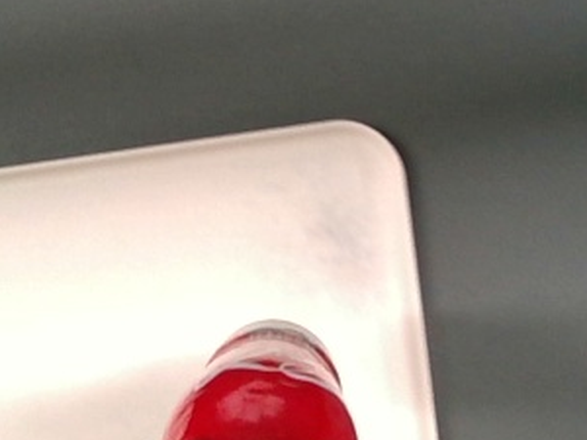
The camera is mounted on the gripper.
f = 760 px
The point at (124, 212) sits 17.1 inches from the camera.
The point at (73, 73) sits 17.2 inches from the camera.
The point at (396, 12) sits 16.8 inches from the camera.
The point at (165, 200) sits 17.0 inches from the camera.
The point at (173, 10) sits 17.1 inches from the camera.
